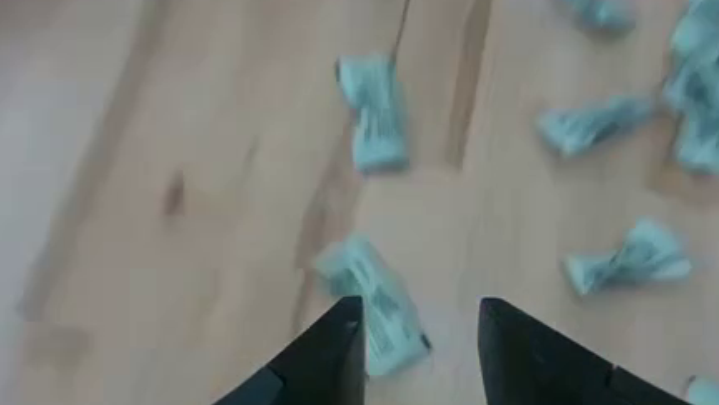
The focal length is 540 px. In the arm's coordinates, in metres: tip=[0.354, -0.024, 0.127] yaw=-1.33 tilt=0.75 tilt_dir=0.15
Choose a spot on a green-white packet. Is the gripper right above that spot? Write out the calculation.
Green-white packet: at (366, 79)
Going straight down, the gripper lands at: (376, 387)
Gap right in the image ≈ -0.005 m
Gap up in the image ≈ 0.146 m
Image right, in the arm's axes = (cos(yaw), sin(yaw)) = (cos(-1.33), sin(-1.33)) = (0.238, -0.971)
Image up, in the arm's axes = (-sin(yaw), cos(yaw)) = (0.971, 0.238)
Move = gap right × image right + gap up × image up = -0.005 × (0.238, -0.971) + 0.146 × (0.971, 0.238) = (0.141, 0.040) m
New position = tip + move = (0.354, -0.024) + (0.141, 0.040) = (0.495, 0.016) m
Distance to move = √(0.141² + 0.040²) = 0.147 m
Lined up (within 0.02 m)? 0.147 ≥ 0.02, so no
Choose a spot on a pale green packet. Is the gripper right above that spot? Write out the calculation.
Pale green packet: at (353, 269)
Going straight down, the gripper lands at: (376, 387)
Gap right in the image ≈ -0.010 m
Gap up in the image ≈ 0.050 m
Image right, in the arm's axes = (cos(yaw), sin(yaw)) = (cos(-1.33), sin(-1.33)) = (0.238, -0.971)
Image up, in the arm's axes = (-sin(yaw), cos(yaw)) = (0.971, 0.238)
Move = gap right × image right + gap up × image up = -0.010 × (0.238, -0.971) + 0.050 × (0.971, 0.238) = (0.046, 0.022) m
New position = tip + move = (0.354, -0.024) + (0.046, 0.022) = (0.400, -0.002) m
Distance to move = √(0.046² + 0.022²) = 0.051 m
Lined up (within 0.02 m)? 0.051 ≥ 0.02, so no
